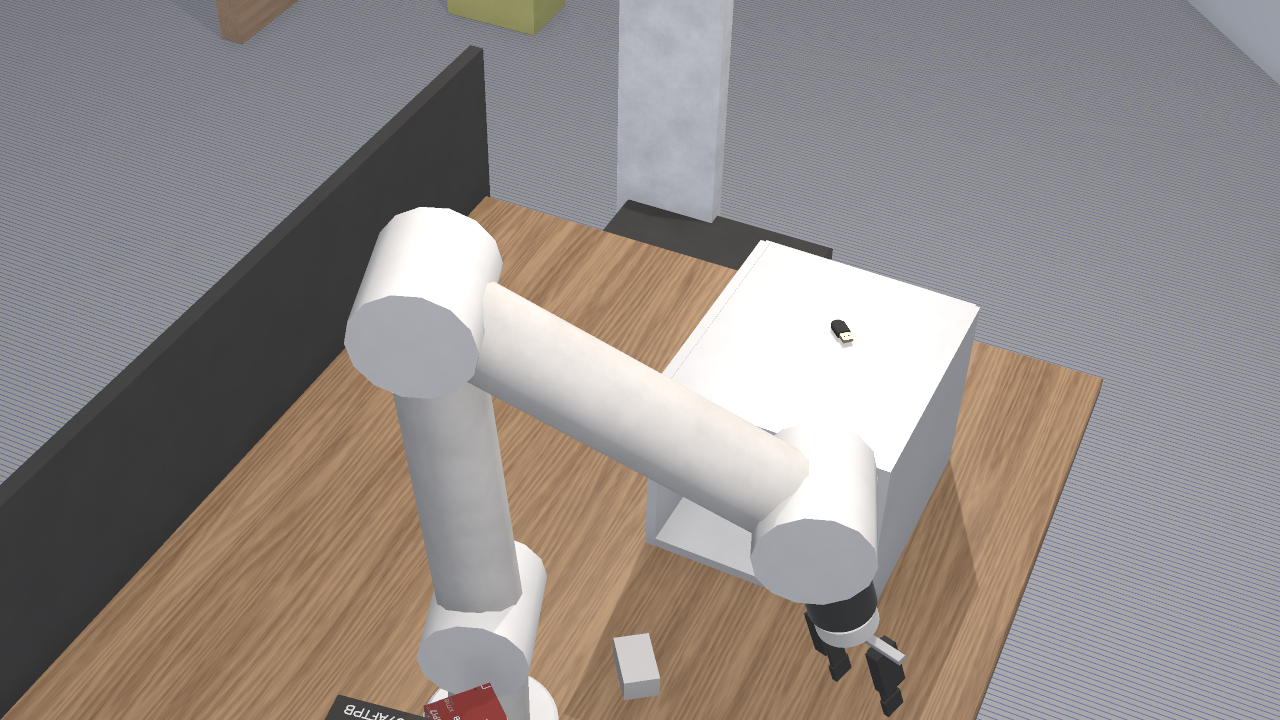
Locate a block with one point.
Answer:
[636, 666]

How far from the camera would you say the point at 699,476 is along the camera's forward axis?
134.1 cm

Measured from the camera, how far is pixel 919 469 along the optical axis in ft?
5.96

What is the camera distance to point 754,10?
4696mm

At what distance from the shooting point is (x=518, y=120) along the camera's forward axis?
4244 mm

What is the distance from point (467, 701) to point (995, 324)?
2.41 m

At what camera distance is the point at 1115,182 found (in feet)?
13.41

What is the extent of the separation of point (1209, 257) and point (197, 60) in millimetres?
2641

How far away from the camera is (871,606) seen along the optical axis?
1.46 m

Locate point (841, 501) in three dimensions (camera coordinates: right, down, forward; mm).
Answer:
(164, 115, 1348)

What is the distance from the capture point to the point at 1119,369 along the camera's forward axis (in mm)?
3558

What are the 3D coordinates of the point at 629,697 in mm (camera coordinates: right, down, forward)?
(-11, 352, 1726)

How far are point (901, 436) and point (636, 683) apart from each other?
0.37 metres

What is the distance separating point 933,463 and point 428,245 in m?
0.82

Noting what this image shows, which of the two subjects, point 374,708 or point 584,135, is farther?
point 584,135

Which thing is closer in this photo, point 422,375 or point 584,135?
point 422,375

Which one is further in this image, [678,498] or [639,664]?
[678,498]

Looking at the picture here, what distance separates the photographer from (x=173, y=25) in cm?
456.8
